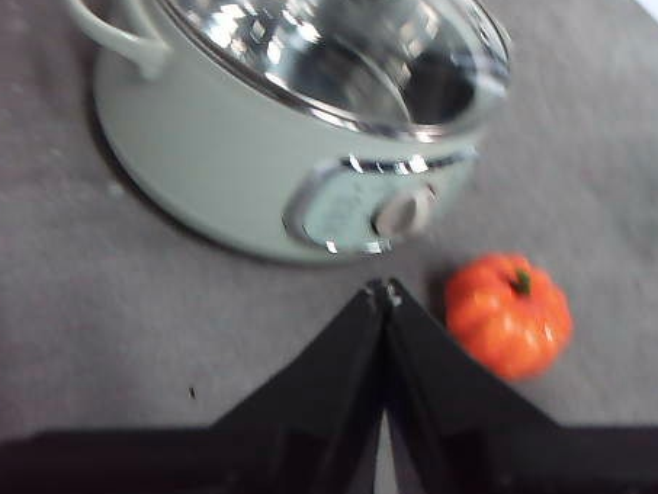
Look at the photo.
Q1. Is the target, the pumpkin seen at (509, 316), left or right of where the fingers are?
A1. right

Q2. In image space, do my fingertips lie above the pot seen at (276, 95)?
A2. no

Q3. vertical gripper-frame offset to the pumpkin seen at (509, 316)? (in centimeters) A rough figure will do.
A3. down by 16

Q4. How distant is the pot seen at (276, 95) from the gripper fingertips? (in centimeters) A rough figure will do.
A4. 20

